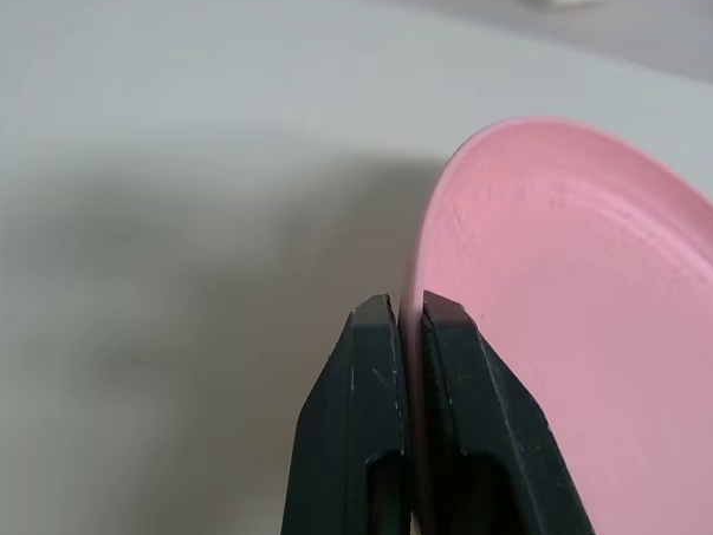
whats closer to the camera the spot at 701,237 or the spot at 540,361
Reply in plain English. Looking at the spot at 701,237 and the spot at 540,361, the camera sits closer to the spot at 540,361.
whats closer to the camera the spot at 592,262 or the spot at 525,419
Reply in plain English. Looking at the spot at 592,262 and the spot at 525,419, the camera sits closer to the spot at 525,419.
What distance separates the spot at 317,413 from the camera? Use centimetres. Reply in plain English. The range from the camera to the spot at 317,413 is 6.5 cm.
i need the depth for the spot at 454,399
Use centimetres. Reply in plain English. The camera sees the spot at 454,399 at a depth of 6.5 cm.
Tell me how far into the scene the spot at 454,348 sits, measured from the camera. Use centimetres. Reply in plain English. From the viewpoint of this photo, the spot at 454,348 is 7.3 cm away.
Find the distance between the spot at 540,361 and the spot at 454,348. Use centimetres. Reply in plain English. Taking depth into account, the spot at 540,361 and the spot at 454,348 are 7.4 cm apart.
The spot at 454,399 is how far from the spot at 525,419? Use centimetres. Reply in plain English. The spot at 525,419 and the spot at 454,399 are 1.0 cm apart.
